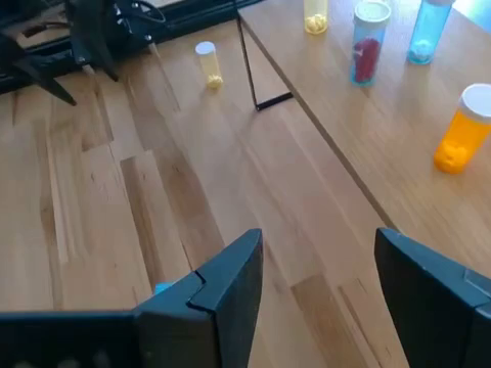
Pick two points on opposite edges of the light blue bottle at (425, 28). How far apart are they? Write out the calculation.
True size ≈ 2.2 cm
Edge pixels: (415, 24), (440, 34)
Apparent size = sqrt((440 - 415)^2 + (34 - 24)^2) = 27 px
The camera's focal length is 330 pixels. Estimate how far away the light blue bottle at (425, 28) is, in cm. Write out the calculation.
Depth = focal length * true size / apparent size = 330 * 2.2 / 27 = 26.9 cm
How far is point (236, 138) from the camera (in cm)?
44.4
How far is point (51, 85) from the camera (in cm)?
38.2
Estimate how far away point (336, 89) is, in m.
0.282
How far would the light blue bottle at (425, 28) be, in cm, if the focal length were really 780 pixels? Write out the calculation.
Depth = focal length * true size / apparent size = 780 * 2.2 / 27 = 63.6 cm
